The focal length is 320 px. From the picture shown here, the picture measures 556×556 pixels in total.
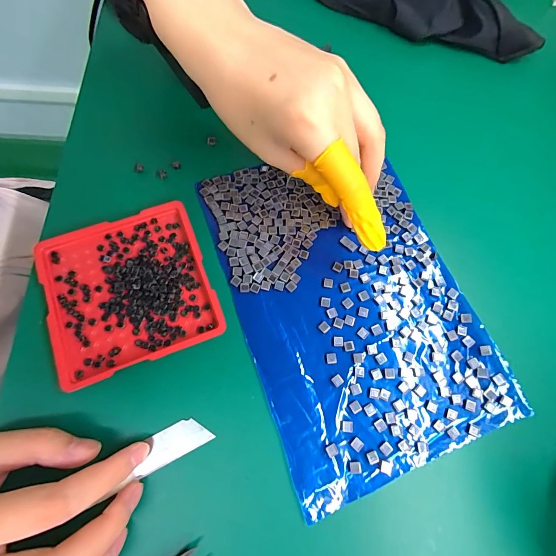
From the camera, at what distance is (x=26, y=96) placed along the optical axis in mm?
986

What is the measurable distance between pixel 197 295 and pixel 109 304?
0.183ft

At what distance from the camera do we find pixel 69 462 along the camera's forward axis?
0.17 metres

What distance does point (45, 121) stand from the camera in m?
1.07

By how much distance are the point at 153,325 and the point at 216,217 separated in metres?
0.09

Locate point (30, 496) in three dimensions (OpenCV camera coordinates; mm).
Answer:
(-110, 97, 144)

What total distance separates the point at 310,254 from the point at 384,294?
57mm

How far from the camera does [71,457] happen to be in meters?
0.17

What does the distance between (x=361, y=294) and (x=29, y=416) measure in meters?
0.21

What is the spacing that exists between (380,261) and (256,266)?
0.288 ft

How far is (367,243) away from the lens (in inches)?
7.60

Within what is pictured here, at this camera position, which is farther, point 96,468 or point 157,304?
point 157,304

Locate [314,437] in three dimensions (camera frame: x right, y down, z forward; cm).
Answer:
(2.2, 9.5, 19.3)

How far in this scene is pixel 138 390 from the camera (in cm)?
19.9

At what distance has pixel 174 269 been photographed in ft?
0.72

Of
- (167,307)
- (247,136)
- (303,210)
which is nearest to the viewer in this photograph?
(247,136)

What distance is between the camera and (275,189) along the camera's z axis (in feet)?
0.80

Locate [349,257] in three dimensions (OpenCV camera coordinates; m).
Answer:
(0.051, -0.014, 0.230)

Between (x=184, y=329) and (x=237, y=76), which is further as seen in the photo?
(x=184, y=329)

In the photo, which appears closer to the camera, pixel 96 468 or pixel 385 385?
pixel 96 468

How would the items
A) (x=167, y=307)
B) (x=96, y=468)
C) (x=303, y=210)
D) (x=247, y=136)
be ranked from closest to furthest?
(x=96, y=468) → (x=247, y=136) → (x=167, y=307) → (x=303, y=210)

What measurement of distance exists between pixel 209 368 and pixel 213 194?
0.12 meters

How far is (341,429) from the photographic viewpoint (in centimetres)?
19.6
